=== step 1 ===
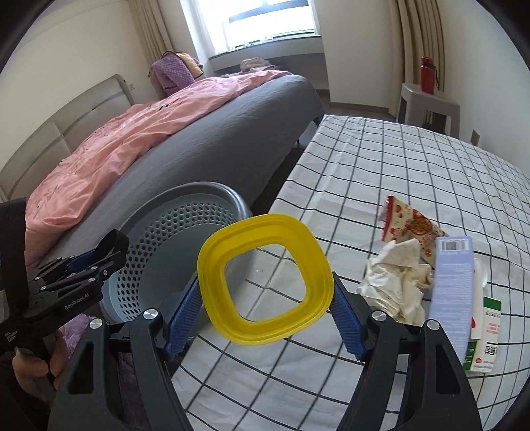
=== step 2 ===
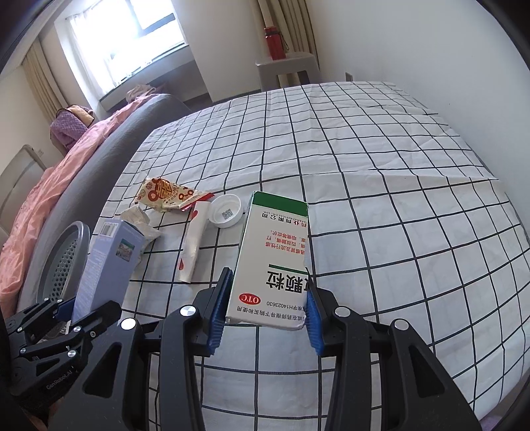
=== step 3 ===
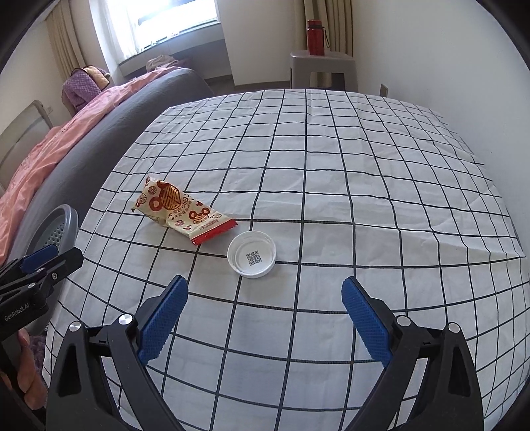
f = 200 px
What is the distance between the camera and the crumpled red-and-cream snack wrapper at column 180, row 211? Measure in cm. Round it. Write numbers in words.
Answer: nineteen centimetres
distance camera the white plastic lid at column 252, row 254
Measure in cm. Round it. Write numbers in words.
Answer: seventeen centimetres
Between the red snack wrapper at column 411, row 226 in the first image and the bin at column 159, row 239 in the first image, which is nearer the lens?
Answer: the red snack wrapper
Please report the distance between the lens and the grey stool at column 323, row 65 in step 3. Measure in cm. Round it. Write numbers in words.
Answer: sixty-three centimetres
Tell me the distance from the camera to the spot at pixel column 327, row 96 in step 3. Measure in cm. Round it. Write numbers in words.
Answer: thirty-six centimetres
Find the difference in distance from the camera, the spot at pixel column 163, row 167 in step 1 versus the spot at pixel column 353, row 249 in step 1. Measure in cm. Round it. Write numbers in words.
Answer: twenty centimetres
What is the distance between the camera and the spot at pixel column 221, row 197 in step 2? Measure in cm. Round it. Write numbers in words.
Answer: twenty-three centimetres
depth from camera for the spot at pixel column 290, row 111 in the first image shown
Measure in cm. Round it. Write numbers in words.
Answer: seventy-seven centimetres
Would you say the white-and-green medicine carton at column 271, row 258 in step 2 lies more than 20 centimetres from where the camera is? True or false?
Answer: false
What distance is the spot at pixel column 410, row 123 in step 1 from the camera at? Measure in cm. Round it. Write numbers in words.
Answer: sixty-seven centimetres
